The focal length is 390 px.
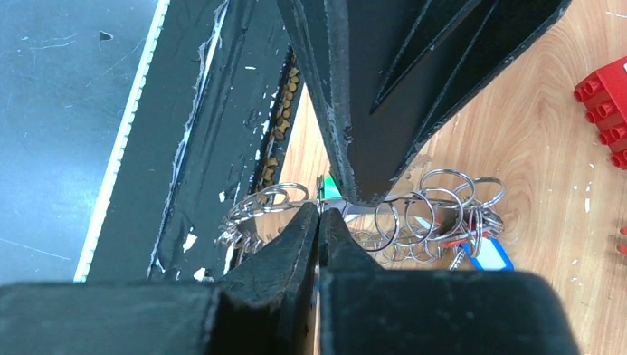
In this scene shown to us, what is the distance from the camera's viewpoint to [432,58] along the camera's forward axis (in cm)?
9.8

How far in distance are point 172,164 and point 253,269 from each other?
0.253m

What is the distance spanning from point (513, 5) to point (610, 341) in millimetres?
245

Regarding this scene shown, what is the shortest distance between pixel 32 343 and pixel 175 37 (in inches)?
13.33

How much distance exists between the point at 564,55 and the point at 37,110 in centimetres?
43.6

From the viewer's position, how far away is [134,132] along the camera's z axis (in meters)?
0.331

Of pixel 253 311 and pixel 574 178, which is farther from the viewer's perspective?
pixel 574 178

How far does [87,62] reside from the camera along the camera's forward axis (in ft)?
1.155

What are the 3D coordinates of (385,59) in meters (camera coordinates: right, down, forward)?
(0.017, -0.028, 0.091)

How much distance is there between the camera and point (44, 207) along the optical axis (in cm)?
34.8

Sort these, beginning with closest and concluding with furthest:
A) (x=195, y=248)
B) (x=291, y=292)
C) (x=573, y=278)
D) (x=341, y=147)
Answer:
(x=291, y=292) < (x=341, y=147) < (x=573, y=278) < (x=195, y=248)

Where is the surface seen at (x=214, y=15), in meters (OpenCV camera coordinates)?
(-0.082, -0.134, 0.324)

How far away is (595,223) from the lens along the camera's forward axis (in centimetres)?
24.2

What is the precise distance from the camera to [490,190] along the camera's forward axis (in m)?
0.260

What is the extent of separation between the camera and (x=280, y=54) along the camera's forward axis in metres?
0.310

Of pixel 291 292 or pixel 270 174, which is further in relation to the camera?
pixel 270 174

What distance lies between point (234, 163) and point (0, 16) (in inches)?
11.27

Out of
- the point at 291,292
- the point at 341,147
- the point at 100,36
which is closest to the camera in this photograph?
the point at 291,292

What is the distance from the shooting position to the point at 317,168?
0.957 ft

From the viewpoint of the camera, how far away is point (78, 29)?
0.358m

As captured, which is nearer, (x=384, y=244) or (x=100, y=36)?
(x=384, y=244)

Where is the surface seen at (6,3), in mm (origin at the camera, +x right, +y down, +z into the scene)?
(-293, -167, 383)

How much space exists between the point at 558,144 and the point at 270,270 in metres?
0.244
